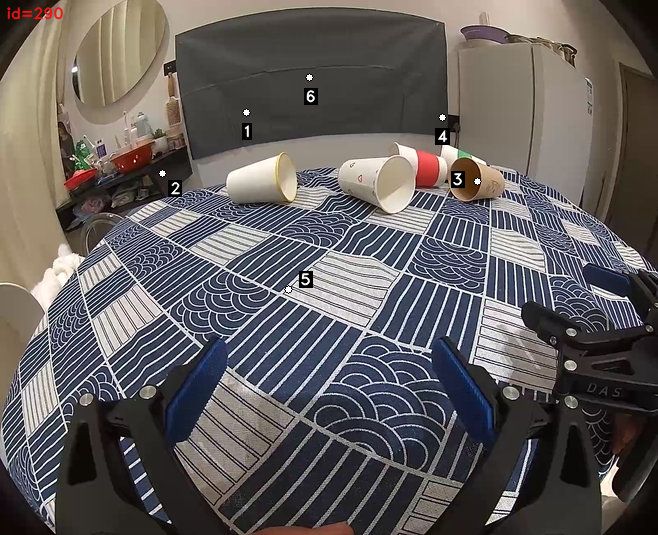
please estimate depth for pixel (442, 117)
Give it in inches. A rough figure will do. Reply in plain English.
It's 37 in away.

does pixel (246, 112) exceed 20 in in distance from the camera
Yes

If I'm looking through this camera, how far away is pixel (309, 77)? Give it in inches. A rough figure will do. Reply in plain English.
It's about 31 in away.

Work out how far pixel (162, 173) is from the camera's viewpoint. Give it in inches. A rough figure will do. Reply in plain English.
Pixel (162, 173) sits about 28 in away.

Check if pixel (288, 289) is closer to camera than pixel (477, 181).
Yes

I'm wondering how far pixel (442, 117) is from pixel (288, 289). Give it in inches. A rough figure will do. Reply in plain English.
Roughly 46 in in a straight line.

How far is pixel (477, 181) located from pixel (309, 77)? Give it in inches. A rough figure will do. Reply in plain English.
About 33 in, straight-line.

